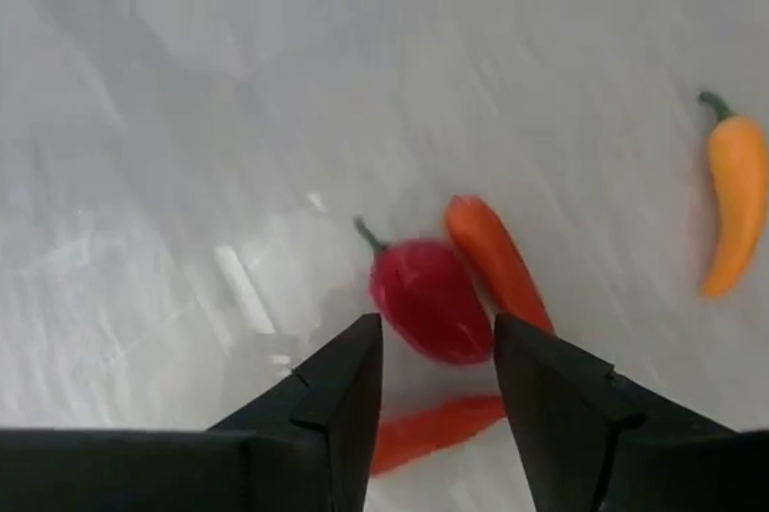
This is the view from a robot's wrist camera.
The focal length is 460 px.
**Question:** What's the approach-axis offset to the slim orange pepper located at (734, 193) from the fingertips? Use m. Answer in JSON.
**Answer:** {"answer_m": 0.032}

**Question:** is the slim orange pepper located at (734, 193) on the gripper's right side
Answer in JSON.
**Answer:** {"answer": true}

